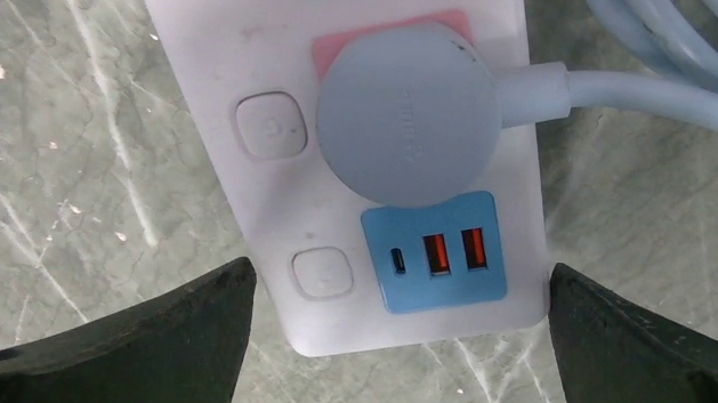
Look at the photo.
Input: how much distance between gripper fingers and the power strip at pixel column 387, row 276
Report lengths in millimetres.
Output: Roughly 17 millimetres
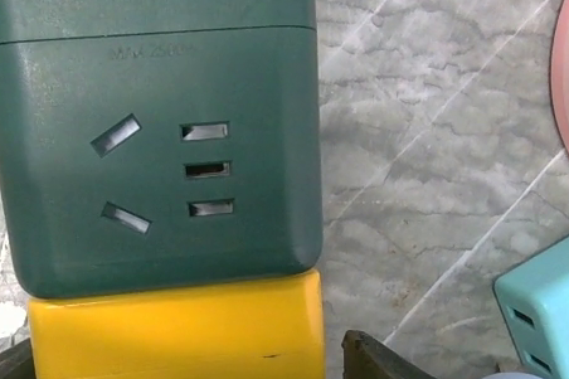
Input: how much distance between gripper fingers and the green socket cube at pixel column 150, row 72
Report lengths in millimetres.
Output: Roughly 81 millimetres
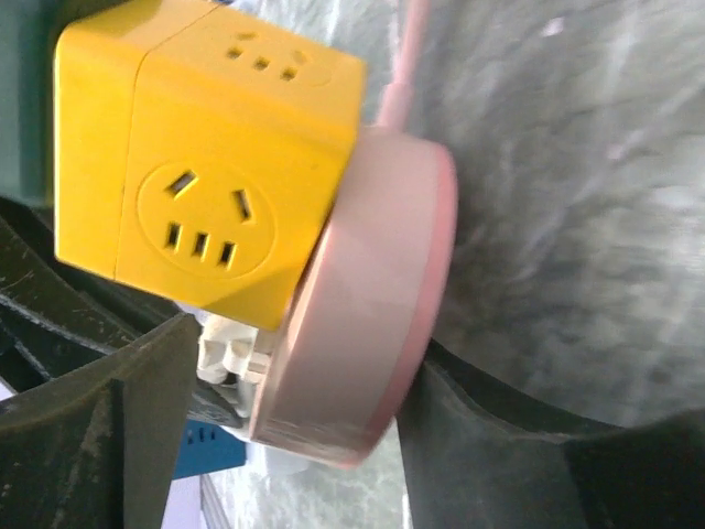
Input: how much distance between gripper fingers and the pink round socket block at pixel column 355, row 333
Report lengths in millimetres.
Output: Roughly 51 millimetres
